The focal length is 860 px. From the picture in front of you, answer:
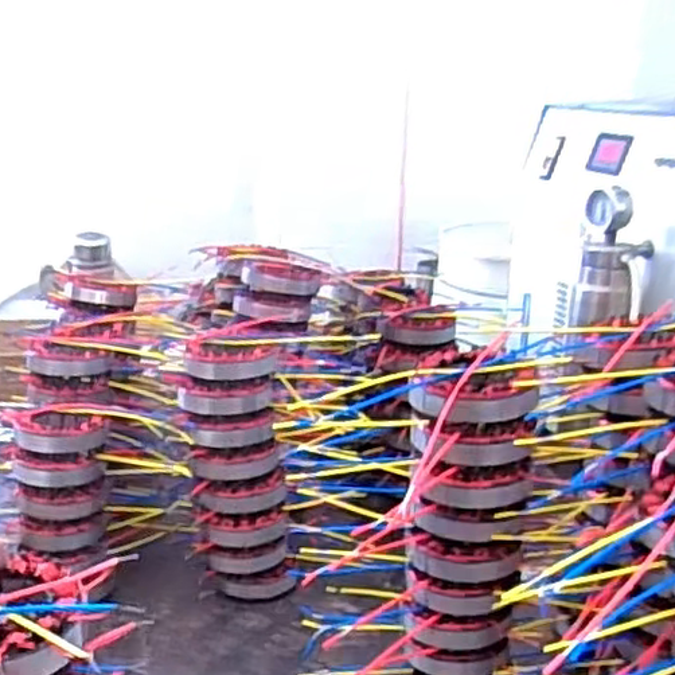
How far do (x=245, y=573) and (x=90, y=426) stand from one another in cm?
20.7

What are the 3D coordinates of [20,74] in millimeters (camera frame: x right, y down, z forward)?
(-702, -571, 1920)

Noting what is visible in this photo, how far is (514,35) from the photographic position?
1.809 metres

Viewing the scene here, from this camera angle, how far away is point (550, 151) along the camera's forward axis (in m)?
1.108

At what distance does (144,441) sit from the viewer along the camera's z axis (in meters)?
0.888

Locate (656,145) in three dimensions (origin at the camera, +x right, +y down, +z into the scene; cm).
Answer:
(31.0, -18.2, 92.7)

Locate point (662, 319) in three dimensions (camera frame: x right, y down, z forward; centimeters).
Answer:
(25.0, -1.0, 71.0)

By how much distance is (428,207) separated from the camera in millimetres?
1640

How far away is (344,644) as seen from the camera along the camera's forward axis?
2.466 ft

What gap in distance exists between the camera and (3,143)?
194.3 centimetres

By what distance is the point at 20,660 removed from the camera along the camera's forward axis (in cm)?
37.8

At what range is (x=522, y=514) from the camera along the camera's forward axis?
2.015ft

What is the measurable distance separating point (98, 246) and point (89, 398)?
2.173 feet

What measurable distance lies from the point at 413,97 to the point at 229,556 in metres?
1.070

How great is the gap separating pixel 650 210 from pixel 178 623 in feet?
2.007

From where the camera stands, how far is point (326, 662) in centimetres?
72.8
